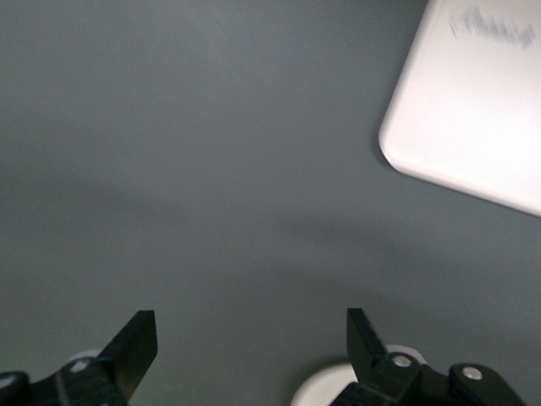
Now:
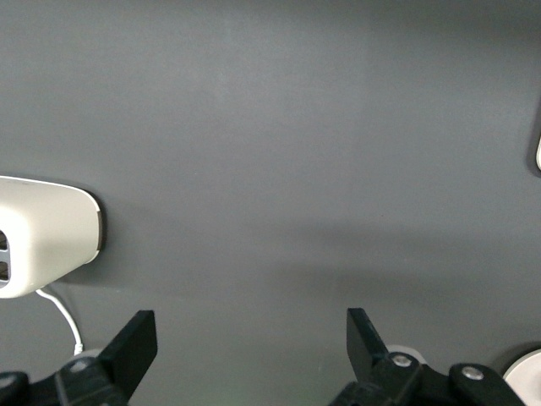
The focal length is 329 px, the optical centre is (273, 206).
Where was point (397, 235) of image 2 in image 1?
[210, 202]
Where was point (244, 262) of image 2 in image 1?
[32, 198]
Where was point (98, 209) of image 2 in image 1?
out of view
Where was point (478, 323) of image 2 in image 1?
[291, 324]
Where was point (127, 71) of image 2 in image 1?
out of view
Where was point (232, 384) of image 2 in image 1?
[12, 338]
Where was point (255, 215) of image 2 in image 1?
[47, 142]
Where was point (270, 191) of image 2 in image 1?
[66, 116]
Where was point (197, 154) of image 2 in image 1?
out of view
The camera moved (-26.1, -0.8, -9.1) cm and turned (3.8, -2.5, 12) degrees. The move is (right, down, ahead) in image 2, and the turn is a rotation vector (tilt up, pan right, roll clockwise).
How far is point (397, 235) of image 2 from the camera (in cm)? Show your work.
In image 1: (210, 202)
Lens distortion: small
With the camera's turn undone = (210, 202) rotated by (-3.8, 2.5, -12) degrees = (227, 235)
Disparity in x = 227 - 397 = -170 px
Pixels from centre = 227 - 273 = -46 px
Depth = (focal length * move right - pixels from centre * move ahead) / disparity = (329 * (-26.1) - (-46) * (-9.1)) / (-170) = (-8586.9 - 418.6) / (-170) = -9005.5 / (-170) = 53.0 cm
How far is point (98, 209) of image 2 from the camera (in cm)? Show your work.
In image 1: out of view, so can't triangulate
Depth by eye ≈ 54.2 cm
